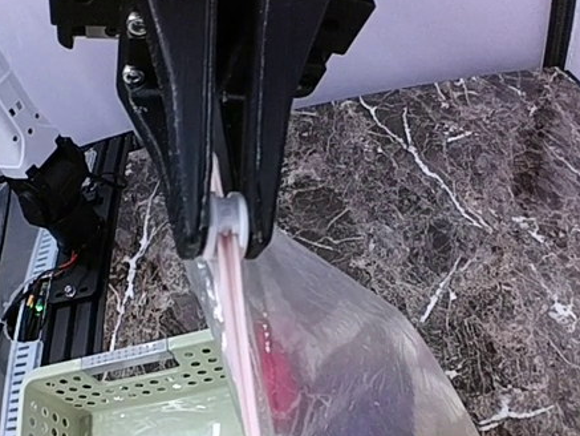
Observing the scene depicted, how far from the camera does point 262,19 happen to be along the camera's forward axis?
0.332 ft

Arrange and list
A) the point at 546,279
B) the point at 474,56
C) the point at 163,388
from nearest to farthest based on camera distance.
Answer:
1. the point at 163,388
2. the point at 546,279
3. the point at 474,56

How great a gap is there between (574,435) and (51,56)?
77.1 centimetres

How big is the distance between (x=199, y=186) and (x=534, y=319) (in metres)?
0.387

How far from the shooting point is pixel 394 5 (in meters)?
0.598

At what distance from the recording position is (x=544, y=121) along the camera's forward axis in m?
0.551

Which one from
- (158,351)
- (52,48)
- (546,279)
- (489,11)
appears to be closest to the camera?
(158,351)

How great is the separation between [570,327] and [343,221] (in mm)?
260

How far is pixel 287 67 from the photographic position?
0.102 meters

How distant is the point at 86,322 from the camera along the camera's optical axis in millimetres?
454

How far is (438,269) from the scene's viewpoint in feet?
1.414

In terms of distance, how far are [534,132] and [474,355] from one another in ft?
1.097

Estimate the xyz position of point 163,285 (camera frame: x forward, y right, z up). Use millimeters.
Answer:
(474, -136, -71)

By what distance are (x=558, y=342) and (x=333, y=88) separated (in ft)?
1.590

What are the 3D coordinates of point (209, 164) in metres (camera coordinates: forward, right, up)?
(0.094, -0.017, 0.011)

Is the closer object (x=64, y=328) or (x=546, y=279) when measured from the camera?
(x=546, y=279)

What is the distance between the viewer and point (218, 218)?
0.097m

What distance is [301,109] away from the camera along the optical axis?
64.2 centimetres

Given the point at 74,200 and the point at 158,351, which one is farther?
the point at 74,200

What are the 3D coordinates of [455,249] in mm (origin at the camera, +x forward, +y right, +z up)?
(443, 169, -30)

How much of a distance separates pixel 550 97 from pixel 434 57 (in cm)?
18.8

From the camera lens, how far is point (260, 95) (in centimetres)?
10.0

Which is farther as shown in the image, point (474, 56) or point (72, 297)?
point (474, 56)
